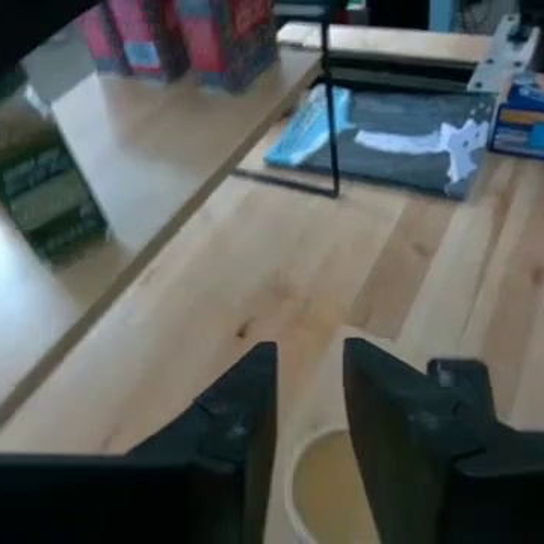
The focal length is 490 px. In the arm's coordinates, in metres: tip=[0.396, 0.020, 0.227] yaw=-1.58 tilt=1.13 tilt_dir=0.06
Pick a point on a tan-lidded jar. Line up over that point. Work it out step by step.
Tan-lidded jar: at (325, 484)
Where the gripper would land: (331, 533)
Offset right in the picture ≈ -0.001 m
Offset up in the picture ≈ 0.019 m
Picture right, in the arm's axes = (cos(yaw), sin(yaw)) = (cos(-1.58), sin(-1.58)) = (-0.009, -1.000)
Picture up, in the arm's axes = (-sin(yaw), cos(yaw)) = (1.000, -0.009)
Move = offset right × picture right + offset up × picture up = -0.001 × (-0.009, -1.000) + 0.019 × (1.000, -0.009) = (0.019, 0.001) m
Goal = tip + move = (0.396, 0.020) + (0.019, 0.001) = (0.415, 0.021) m
Distance to move = √(0.019² + 0.001²) = 0.019 m
Already lined up (within 0.02 m)? 0.019 < 0.02, so yes
